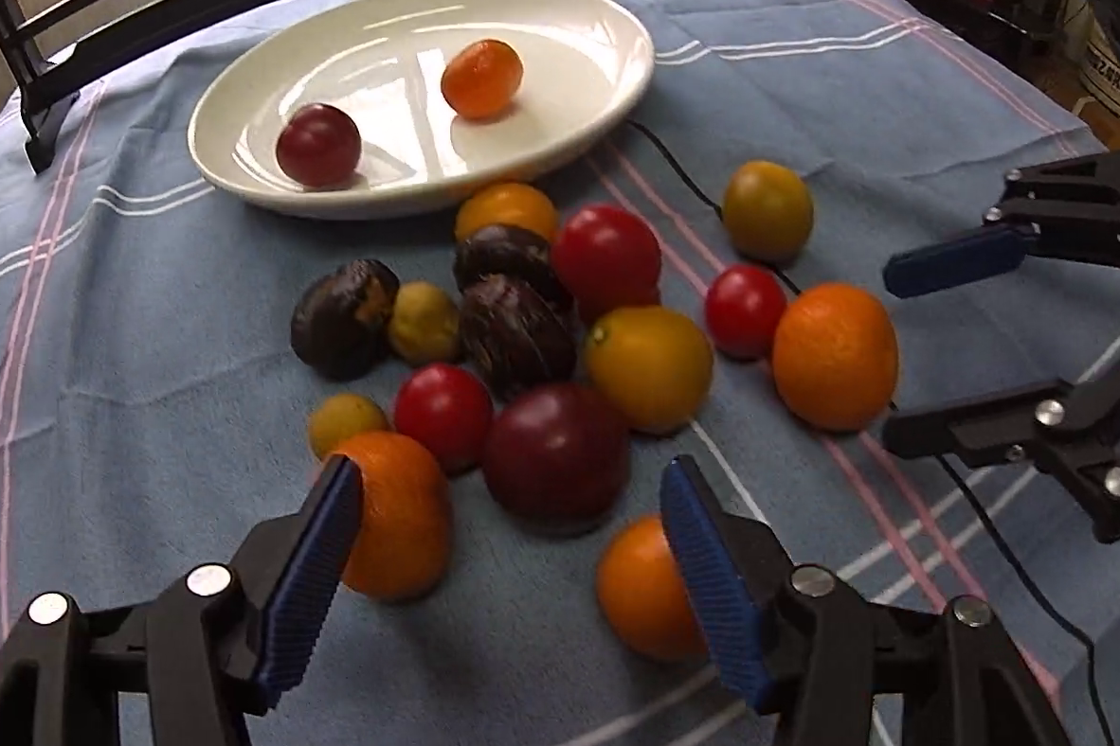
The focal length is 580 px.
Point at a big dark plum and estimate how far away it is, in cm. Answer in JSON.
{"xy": [558, 452], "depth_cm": 14.1}
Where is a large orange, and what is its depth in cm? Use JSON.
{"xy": [836, 356], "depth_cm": 14.7}
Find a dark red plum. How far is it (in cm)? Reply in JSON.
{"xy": [321, 147], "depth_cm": 23.7}
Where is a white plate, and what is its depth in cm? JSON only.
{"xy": [566, 30], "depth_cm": 33.6}
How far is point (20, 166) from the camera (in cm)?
34.8
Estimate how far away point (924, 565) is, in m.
0.13
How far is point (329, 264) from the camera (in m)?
0.23
